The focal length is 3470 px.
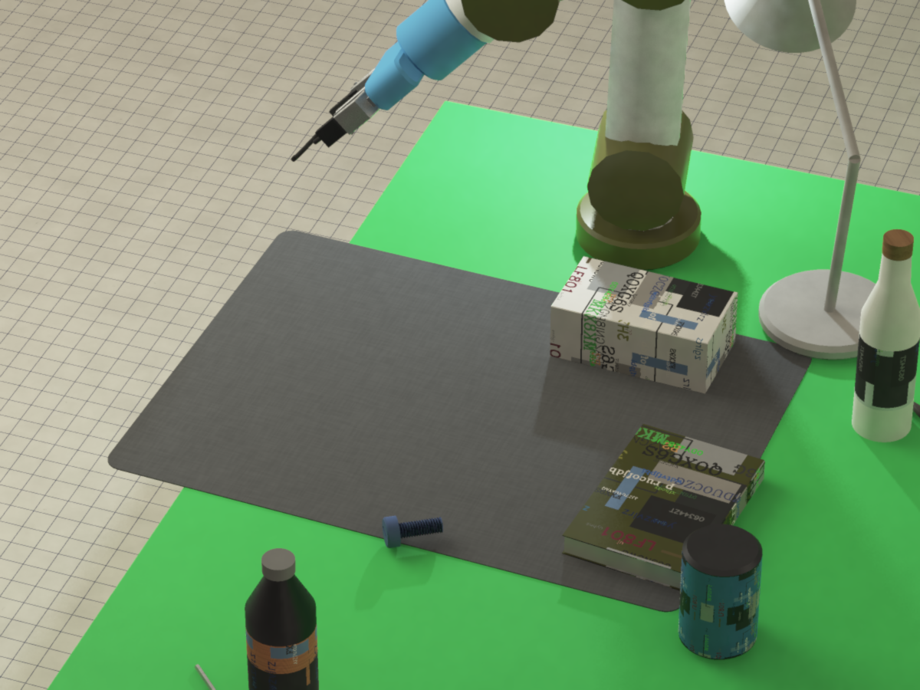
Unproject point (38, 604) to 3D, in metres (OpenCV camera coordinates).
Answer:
(-0.515, 0.318, 4.244)

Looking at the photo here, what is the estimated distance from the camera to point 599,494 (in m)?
3.392

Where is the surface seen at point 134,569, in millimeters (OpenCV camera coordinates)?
(-313, 216, 3340)

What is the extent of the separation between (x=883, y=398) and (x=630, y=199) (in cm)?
39.0

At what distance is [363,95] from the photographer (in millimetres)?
3679

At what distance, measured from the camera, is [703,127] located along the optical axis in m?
5.086

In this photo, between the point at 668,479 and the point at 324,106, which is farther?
the point at 324,106

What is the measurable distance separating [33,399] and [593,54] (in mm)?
1141

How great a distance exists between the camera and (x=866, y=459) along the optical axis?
3473 millimetres

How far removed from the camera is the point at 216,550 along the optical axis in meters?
3.363

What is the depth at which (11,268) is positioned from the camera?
15.763 feet

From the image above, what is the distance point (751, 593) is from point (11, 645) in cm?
128.4

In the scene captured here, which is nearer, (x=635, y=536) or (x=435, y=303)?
(x=635, y=536)

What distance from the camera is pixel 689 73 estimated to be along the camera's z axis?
5.204 m

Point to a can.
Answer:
(720, 591)

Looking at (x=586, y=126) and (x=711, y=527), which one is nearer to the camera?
(x=711, y=527)

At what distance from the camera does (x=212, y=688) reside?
319.9cm

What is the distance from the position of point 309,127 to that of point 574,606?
1.907m
